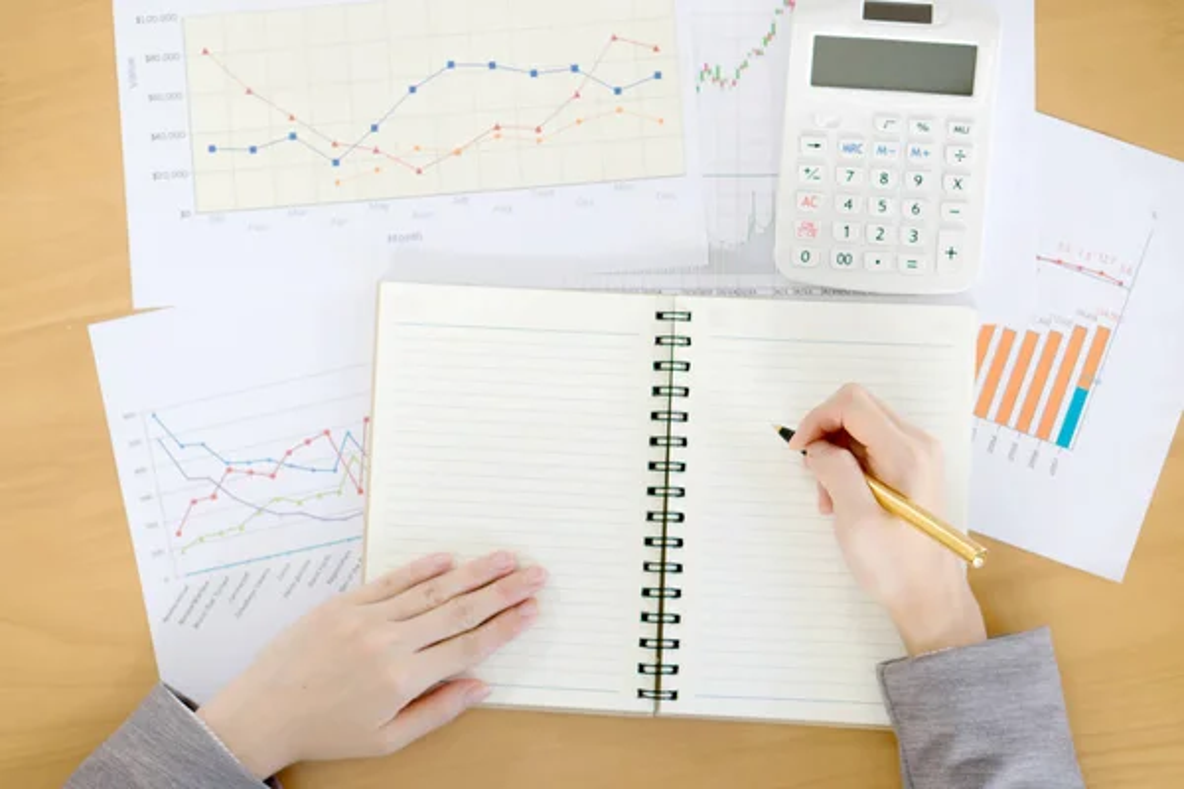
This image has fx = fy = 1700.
What's the camera depth reading for the pen at (x=918, y=517) (inches)?
31.2 inches
At what distance from the camera does the document with charts at (x=237, y=472) appear (inches)?
34.7 inches
Give me the depth of the open notebook at (x=650, y=486). (in inches)
33.9 inches
Does point (x=54, y=288) lie beyond 56 inches of the camera? Return a boolean.
False
what is distance of point (x=715, y=527) to the camera
(in inches)
33.7 inches
Tell me how far into the scene point (x=1111, y=310) sits, measured from the camera. (in inches)
34.4 inches
